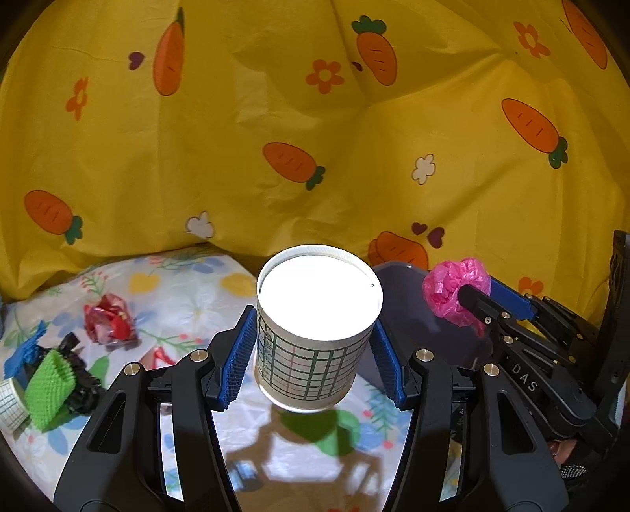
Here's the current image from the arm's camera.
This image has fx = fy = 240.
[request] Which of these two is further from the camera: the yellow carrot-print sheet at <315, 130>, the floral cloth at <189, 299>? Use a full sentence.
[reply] Checking the yellow carrot-print sheet at <315, 130> against the floral cloth at <189, 299>, the farther from the camera turns out to be the yellow carrot-print sheet.
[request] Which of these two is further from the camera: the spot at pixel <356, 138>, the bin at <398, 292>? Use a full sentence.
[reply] Checking the spot at pixel <356, 138> against the bin at <398, 292>, the farther from the camera turns out to be the spot at pixel <356, 138>.
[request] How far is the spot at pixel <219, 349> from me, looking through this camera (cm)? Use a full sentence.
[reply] The spot at pixel <219, 349> lies at roughly 7.7 cm from the camera.
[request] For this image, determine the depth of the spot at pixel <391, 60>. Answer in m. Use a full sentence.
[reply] The distance from the camera to the spot at pixel <391, 60> is 0.355 m.
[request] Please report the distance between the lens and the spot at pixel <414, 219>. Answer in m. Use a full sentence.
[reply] The spot at pixel <414, 219> is at a depth of 0.482 m.
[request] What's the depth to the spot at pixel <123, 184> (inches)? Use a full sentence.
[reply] The range from the camera to the spot at pixel <123, 184> is 11.4 in.
